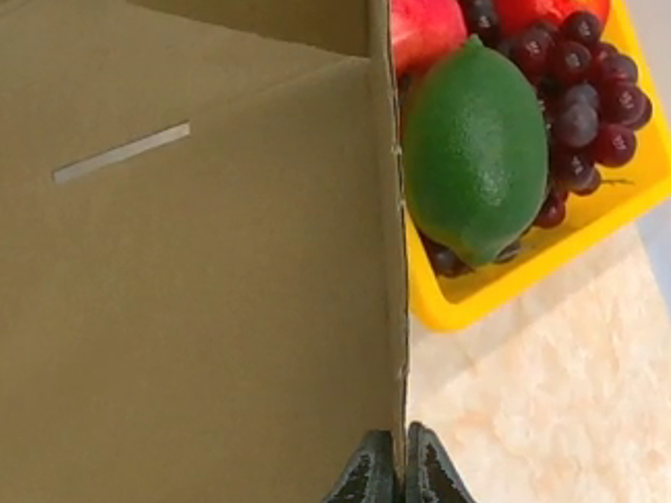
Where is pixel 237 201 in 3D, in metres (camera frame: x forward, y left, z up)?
(0.213, 0.025, 0.012)

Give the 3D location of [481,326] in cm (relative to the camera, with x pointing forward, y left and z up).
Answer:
(44.9, -8.2, -4.2)

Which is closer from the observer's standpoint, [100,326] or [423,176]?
[100,326]

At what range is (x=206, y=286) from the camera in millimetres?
215

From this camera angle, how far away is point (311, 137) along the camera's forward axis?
20.3 centimetres

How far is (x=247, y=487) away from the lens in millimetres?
197

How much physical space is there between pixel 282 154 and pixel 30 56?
0.371ft

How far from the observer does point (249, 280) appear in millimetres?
207

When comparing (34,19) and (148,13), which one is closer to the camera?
(148,13)

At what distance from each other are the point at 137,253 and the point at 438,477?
0.466 ft

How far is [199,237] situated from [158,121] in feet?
0.124

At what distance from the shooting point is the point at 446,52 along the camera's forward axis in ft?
1.182

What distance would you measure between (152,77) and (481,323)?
26.4cm

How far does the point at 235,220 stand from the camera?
0.213 meters

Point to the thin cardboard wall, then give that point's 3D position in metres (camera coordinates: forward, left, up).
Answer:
(154, 350), at (0.223, 0.048, -0.027)

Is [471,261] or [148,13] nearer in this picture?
[148,13]

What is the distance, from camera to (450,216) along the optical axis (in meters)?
0.331

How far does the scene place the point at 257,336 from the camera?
0.663 feet
